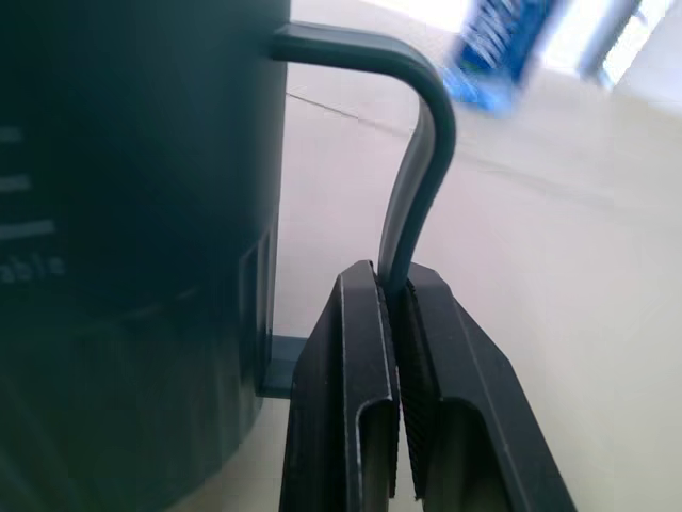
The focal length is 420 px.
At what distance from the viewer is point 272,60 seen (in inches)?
2.39

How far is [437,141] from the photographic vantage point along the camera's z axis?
0.062m

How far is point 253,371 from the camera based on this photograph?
0.087 metres

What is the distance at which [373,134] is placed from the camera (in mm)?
266

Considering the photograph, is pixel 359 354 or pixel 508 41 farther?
pixel 508 41

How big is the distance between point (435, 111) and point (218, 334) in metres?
0.050

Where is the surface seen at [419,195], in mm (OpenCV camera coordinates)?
(13, -9, 66)

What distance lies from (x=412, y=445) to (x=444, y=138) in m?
0.047

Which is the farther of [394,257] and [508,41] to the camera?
[508,41]

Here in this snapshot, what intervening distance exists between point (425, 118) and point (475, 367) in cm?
3.7

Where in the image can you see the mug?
[118, 214]

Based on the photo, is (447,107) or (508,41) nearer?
(447,107)

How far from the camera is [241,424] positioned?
90 mm

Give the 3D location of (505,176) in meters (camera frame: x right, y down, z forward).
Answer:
(0.111, -0.052, 0.276)

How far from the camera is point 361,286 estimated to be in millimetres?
75

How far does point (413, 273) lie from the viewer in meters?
0.078

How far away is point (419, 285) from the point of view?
75 millimetres

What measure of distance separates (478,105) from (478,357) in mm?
344
